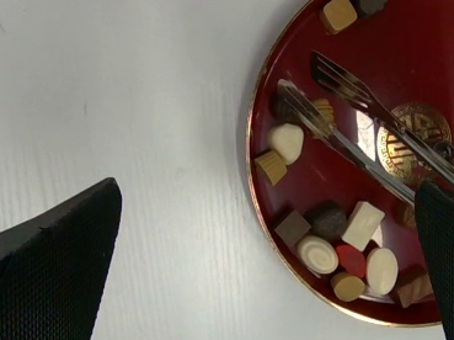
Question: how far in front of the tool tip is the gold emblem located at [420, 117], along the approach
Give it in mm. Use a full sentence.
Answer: Counting only the direction the gripper points, the gold emblem located at [420, 117] is ahead of the jaw tips by 193 millimetres.

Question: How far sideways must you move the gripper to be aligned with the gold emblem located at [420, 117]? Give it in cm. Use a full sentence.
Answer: To be in line with the gold emblem located at [420, 117], the fingertips should slide 12.7 centimetres to the right.

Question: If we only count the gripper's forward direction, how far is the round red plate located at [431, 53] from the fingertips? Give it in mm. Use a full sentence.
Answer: Depth-wise, along the approach, the round red plate located at [431, 53] lies in front of the fingers by 236 millimetres.

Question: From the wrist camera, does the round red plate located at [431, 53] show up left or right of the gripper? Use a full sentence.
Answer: Relative to my fingers, the round red plate located at [431, 53] is on my right.

